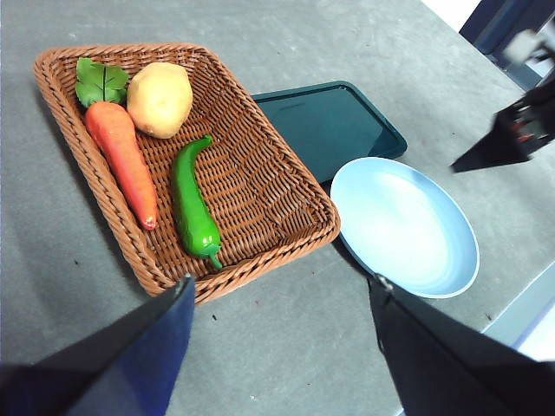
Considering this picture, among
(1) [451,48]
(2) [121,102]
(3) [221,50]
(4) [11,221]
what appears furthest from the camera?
(1) [451,48]

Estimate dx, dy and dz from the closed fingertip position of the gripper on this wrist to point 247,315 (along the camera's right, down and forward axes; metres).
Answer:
(-0.032, 0.068, 0.217)

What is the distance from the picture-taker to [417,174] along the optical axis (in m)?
0.537

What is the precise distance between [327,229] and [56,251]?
0.233m

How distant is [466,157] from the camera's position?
0.455 metres

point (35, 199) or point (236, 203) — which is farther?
point (236, 203)

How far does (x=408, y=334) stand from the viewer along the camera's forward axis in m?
0.101

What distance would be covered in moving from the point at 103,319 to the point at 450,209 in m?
0.427

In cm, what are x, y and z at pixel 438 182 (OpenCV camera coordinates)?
(22.4, -3.8, 57.5)

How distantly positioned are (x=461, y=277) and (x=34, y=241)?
1.405 ft

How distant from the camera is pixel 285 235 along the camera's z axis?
0.409 meters

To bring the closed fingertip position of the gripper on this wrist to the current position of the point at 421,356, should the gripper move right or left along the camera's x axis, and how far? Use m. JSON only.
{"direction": "right", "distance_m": 0.033}

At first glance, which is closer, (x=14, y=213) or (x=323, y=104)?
(x=14, y=213)

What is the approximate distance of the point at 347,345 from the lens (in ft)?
1.201

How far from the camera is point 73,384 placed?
0.067 meters

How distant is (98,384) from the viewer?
0.245 feet

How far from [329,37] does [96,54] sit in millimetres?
462

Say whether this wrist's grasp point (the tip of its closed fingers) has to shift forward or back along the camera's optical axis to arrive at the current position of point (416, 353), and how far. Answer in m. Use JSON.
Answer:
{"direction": "back", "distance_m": 0.035}

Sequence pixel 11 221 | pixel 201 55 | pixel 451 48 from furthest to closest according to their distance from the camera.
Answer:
1. pixel 451 48
2. pixel 201 55
3. pixel 11 221

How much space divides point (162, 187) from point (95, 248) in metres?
0.085

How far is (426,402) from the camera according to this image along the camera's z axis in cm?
9.4

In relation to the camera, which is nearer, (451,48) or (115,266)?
(115,266)

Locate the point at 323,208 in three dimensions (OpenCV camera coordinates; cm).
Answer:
(3.9, 0.0, 39.5)

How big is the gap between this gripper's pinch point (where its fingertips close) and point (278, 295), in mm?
245

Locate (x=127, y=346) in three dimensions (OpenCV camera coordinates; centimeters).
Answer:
(-3.4, 3.0, 8.5)

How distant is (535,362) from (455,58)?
0.954 m

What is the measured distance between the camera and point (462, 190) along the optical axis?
0.586 meters
